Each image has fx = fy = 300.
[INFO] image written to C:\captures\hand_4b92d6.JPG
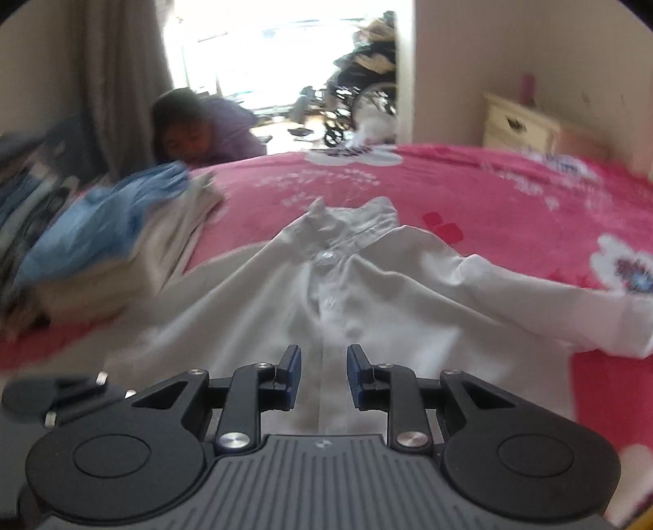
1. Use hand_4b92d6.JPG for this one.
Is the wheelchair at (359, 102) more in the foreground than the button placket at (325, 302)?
No.
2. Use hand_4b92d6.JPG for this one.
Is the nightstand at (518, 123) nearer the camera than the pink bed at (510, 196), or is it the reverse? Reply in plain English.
Looks like the pink bed.
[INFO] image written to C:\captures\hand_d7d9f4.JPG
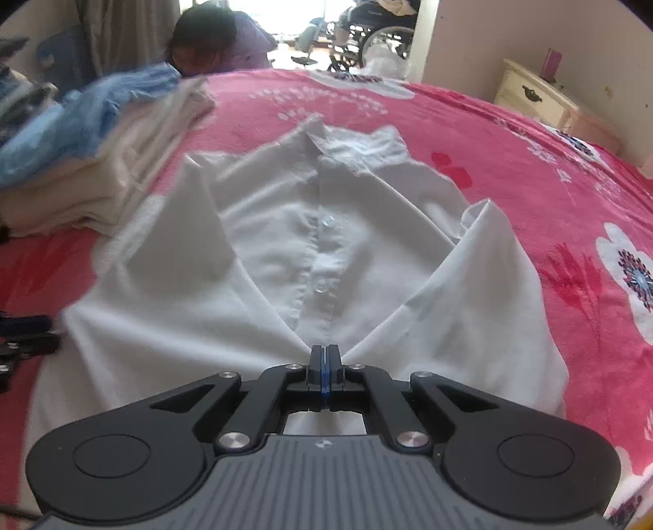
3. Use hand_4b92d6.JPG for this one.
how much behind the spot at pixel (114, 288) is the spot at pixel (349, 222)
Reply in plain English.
9.9 cm, approximately.
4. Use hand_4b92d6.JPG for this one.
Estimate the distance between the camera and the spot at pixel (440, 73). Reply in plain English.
The depth is 116.1 cm.
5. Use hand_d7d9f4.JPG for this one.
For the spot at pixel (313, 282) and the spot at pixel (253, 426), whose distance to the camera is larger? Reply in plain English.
The spot at pixel (313, 282), I'd say.
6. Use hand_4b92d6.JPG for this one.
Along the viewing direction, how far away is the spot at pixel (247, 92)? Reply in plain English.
It's about 229.3 cm away.
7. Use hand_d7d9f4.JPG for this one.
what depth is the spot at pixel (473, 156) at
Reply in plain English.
Approximately 38.0 cm.
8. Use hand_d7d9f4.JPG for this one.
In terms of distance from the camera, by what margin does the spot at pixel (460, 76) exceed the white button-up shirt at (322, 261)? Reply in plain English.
by 91.3 cm
